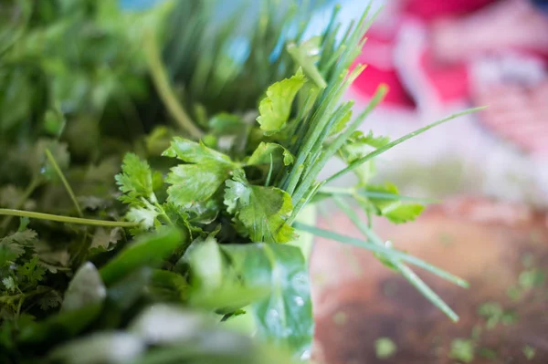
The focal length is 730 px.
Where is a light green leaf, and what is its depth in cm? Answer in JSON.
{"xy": [218, 279], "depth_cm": 31.7}
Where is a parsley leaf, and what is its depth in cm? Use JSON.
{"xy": [195, 171], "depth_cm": 37.0}
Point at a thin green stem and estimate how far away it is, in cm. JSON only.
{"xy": [379, 251], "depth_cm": 39.8}
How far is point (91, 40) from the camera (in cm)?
57.8
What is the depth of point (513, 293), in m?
0.530
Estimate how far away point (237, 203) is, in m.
0.370
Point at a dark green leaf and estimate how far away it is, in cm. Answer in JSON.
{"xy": [142, 254], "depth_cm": 31.8}
